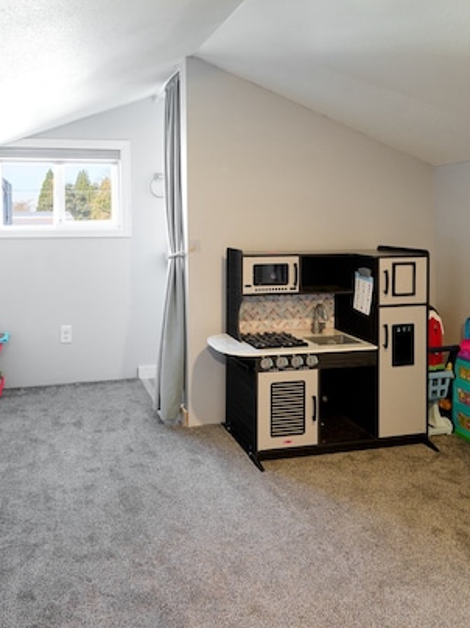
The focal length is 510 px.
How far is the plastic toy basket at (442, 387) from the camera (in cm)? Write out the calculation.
Edge pixels: (438, 370), (438, 401)
Actual span ≈ 20.5 cm
Span in the image = 401 - 370 = 31 px
Distance from the camera = focal length * actual span / span in the image = 510 * 20.5 / 31 = 337.3 cm
